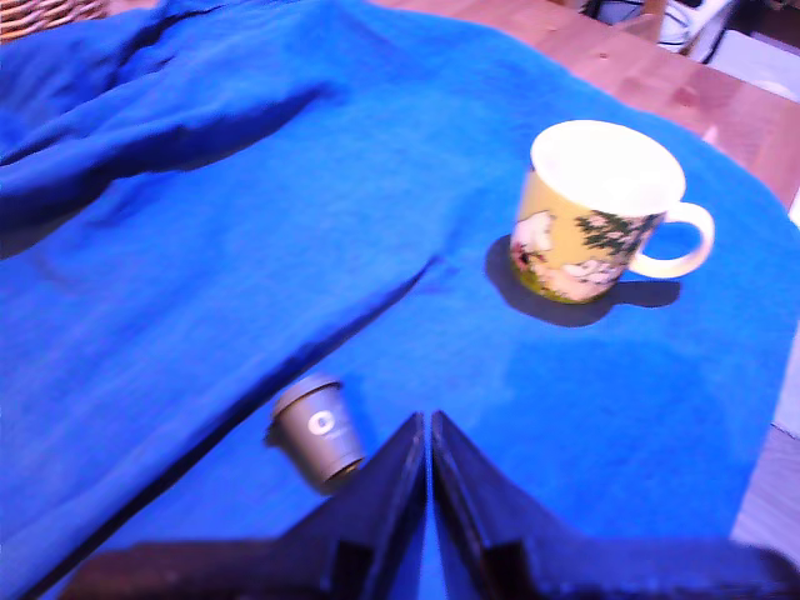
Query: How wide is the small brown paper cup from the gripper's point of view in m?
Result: About 0.029 m, judging by the image.
